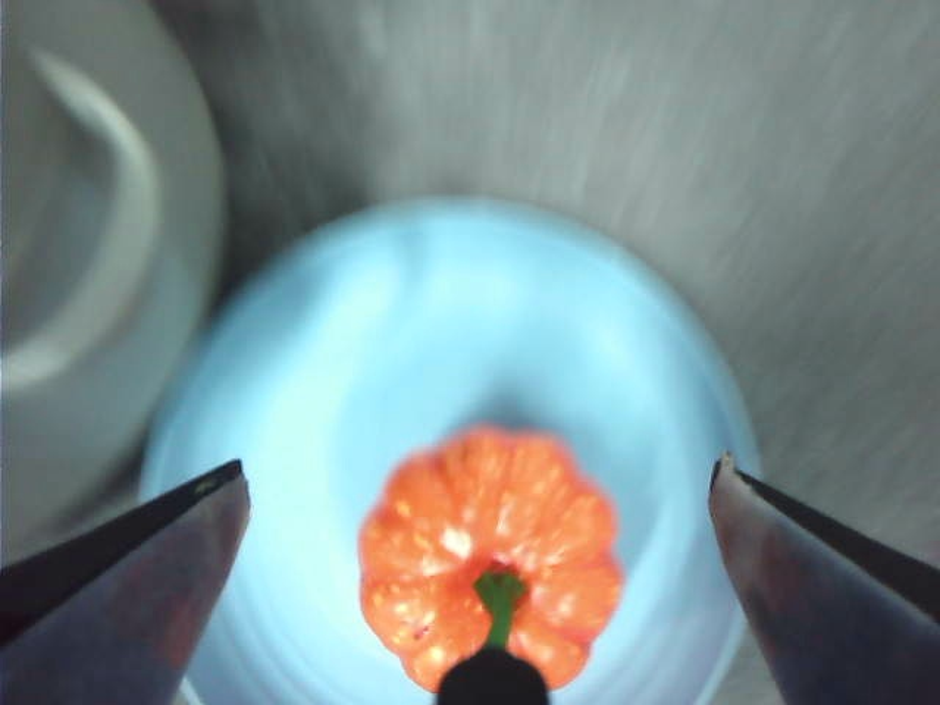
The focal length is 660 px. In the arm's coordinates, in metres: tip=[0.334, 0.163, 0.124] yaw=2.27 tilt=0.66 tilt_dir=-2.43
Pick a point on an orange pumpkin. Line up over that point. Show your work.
Orange pumpkin: at (488, 575)
Spot straight below the gripper: (480, 498)
Error right in the picture: about 0.002 m
Error up in the picture: about -0.020 m
Picture right, in the arm's axes = (cos(yaw), sin(yaw)) = (cos(2.27), sin(2.27)) = (-0.644, 0.765)
Picture up, in the arm's axes = (-sin(yaw), cos(yaw)) = (-0.765, -0.644)
Move = error right * picture right + error up * picture up = 0.002 * (-0.644, 0.765) + (-0.020) * (-0.765, -0.644) = (0.014, 0.014) m
Goal = tip + move = (0.334, 0.163) + (0.014, 0.014) = (0.348, 0.177) m
Distance to move = sqrt(0.014^2 + 0.014^2) = 0.01980 m
Lined up already (within 0.02 m)? 0.01980 < 0.02, so yes
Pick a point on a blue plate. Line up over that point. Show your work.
Blue plate: at (442, 338)
Spot straight below the gripper: (480, 498)
Error right in the picture: about -0.016 m
Error up in the picture: about 0.063 m
Picture right, in the arm's axes = (cos(yaw), sin(yaw)) = (cos(2.27), sin(2.27)) = (-0.644, 0.765)
Picture up, in the arm's axes = (-sin(yaw), cos(yaw)) = (-0.765, -0.644)
Move = error right * picture right + error up * picture up = -0.016 * (-0.644, 0.765) + 0.063 * (-0.765, -0.644) = (-0.038, -0.053) m
Goal = tip + move = (0.334, 0.163) + (-0.038, -0.053) = (0.296, 0.110) m
Distance to move = sqrt((-0.038)^2 + (-0.053)^2) = 0.065 m
Lined up already (within 0.02 m)? 0.065 >= 0.02, so no
